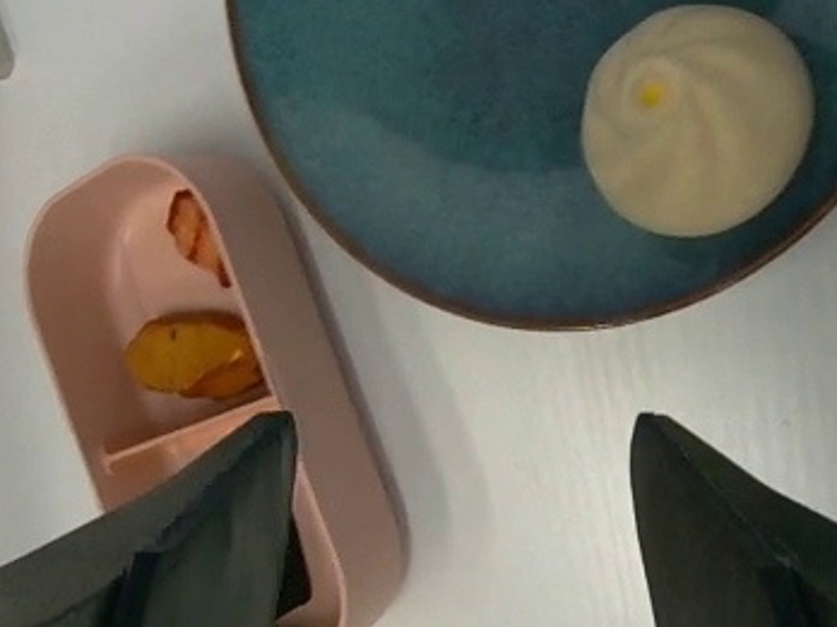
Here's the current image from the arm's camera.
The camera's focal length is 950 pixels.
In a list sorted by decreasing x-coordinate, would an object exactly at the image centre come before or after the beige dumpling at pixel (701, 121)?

After

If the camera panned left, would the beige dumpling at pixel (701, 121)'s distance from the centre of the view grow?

Yes

